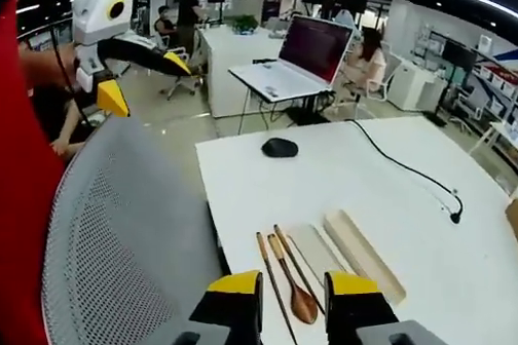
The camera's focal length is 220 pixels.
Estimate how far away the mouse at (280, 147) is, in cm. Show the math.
Real size ≈ 9.9 cm
Edge pixels: (261, 147), (297, 147)
Size in the image = 297 - 261 = 36 px
Distance from the camera = focal length · real size / size in the image = 220 · 9.9 / 36 = 60.5 cm
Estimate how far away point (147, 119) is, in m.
2.004
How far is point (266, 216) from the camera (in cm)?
44.2
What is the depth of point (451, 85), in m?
3.171
